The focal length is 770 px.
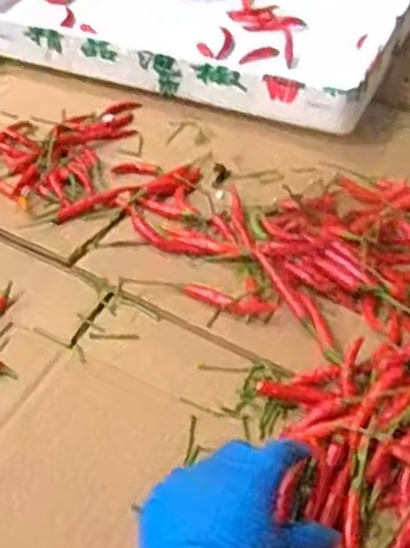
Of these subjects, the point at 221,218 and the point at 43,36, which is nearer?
the point at 221,218

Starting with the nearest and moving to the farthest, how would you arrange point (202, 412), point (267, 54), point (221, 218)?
point (202, 412)
point (221, 218)
point (267, 54)

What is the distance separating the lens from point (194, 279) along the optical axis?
2.166ft

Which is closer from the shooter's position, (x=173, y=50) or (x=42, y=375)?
(x=42, y=375)

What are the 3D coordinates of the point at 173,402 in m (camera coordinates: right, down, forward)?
(-0.024, 0.095, 0.589)

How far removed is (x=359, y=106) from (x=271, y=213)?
0.533 feet

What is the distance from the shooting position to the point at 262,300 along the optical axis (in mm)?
642

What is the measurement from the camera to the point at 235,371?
1.981ft

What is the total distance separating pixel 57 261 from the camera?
68.1 cm

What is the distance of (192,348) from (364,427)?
0.145 meters

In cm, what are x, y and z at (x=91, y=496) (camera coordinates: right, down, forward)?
(-7.8, 15.1, 54.0)

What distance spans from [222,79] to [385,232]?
0.241 m

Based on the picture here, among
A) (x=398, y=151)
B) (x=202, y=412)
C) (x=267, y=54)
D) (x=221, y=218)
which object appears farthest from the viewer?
(x=267, y=54)

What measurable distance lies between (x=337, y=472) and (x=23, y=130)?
1.611 ft

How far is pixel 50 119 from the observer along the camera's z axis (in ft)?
2.804

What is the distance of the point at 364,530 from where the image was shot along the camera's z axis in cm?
52.6

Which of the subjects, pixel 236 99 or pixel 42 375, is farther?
pixel 236 99

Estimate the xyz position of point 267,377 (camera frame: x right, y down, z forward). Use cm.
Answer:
(4.7, 7.6, 59.7)

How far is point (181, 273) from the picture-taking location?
2.188 feet

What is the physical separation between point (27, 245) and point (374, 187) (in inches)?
12.93

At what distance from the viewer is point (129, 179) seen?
0.748 m

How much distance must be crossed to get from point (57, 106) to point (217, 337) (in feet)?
1.289

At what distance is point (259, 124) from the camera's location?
81.1cm
